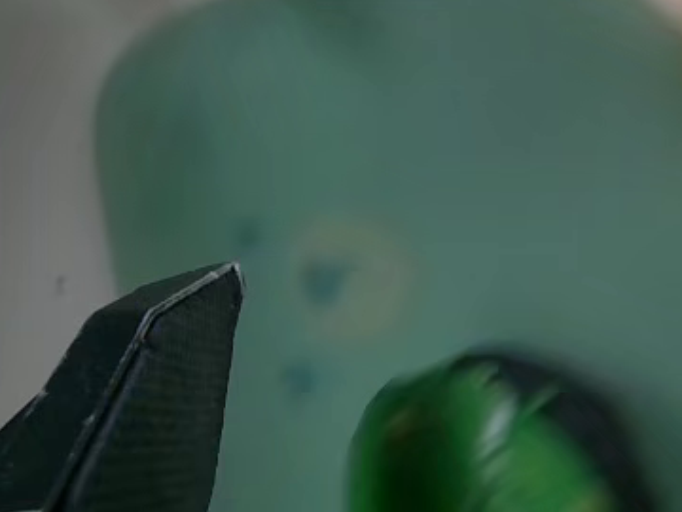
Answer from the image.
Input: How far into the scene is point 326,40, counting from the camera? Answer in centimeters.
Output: 29.0 centimeters
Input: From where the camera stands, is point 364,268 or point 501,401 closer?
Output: point 501,401
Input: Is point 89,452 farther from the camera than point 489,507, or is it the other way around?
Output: point 489,507
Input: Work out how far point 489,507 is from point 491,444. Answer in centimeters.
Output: 1.0 centimeters
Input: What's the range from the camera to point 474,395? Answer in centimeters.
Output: 12.8 centimeters
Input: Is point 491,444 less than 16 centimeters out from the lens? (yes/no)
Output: yes
